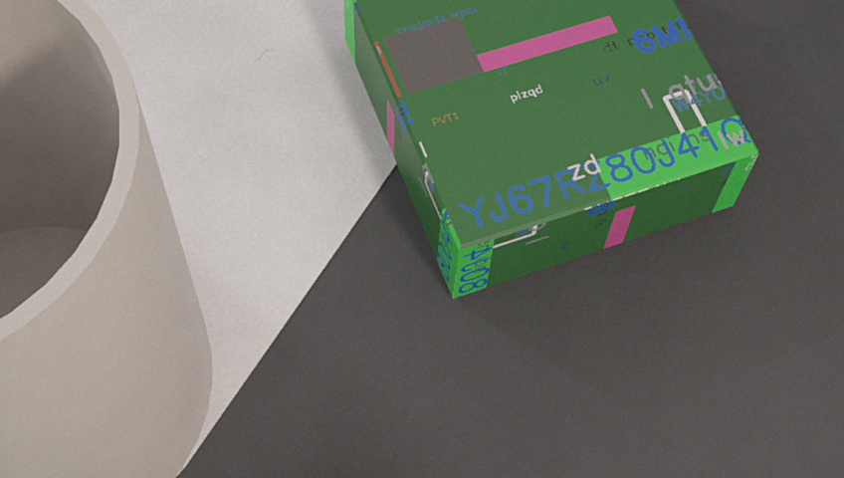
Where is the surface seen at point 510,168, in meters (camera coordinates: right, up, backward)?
(0.020, 0.016, -0.297)

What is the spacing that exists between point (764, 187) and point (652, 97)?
0.04 meters

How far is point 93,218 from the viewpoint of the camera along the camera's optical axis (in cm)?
30.5

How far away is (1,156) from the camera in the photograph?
0.28 meters

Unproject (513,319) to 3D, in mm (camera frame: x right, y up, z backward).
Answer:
(21, -19, -310)

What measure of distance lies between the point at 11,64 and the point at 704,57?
0.15m

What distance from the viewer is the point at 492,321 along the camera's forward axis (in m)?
0.31

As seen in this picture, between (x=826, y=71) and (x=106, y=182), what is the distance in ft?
0.60

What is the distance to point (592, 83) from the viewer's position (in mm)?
308

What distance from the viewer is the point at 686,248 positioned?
32.0cm

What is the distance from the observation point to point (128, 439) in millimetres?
254

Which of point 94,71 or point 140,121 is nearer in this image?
point 140,121

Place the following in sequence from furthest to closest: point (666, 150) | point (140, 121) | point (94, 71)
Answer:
1. point (666, 150)
2. point (94, 71)
3. point (140, 121)

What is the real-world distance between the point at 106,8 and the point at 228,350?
10.1 centimetres

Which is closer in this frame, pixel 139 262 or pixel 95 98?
pixel 139 262

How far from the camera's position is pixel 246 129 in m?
0.33

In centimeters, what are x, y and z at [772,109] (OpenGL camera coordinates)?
(8.9, 3.3, -33.8)

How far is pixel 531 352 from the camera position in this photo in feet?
1.01

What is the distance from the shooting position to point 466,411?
0.30 m

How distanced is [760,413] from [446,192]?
0.09 meters

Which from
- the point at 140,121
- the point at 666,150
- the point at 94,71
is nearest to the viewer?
the point at 140,121

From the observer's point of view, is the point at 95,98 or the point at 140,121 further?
the point at 95,98

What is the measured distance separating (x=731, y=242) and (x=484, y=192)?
0.07 meters
